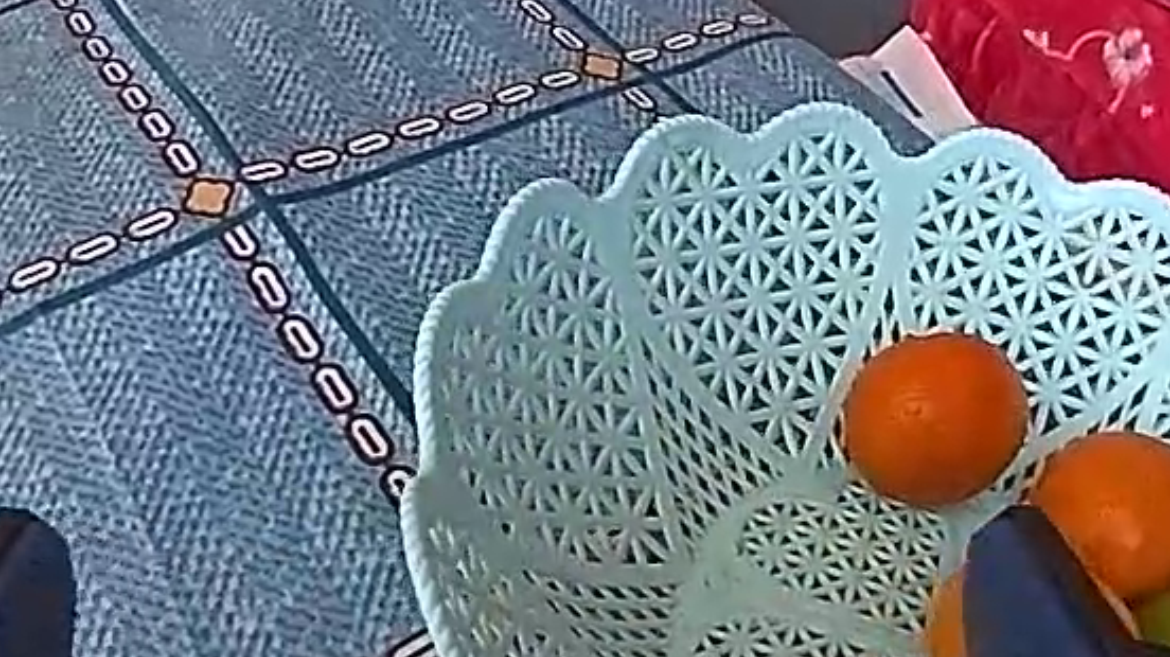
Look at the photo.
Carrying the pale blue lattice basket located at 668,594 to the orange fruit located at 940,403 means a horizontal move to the right in the frame.
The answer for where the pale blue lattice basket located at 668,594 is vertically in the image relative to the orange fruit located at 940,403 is down.
